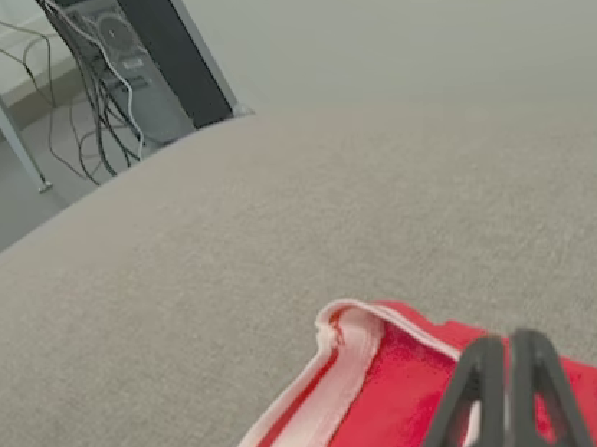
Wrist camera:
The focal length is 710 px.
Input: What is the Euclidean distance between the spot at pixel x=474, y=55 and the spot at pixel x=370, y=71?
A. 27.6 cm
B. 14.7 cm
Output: B
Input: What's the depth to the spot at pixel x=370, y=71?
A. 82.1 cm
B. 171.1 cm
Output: A
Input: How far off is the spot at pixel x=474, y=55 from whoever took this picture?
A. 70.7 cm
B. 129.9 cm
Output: A
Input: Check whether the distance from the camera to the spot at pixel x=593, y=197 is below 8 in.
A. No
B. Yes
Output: A
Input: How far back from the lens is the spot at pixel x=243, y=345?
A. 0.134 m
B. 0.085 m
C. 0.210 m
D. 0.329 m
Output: D
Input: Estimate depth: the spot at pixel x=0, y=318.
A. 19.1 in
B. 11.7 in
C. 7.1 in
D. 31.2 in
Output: A
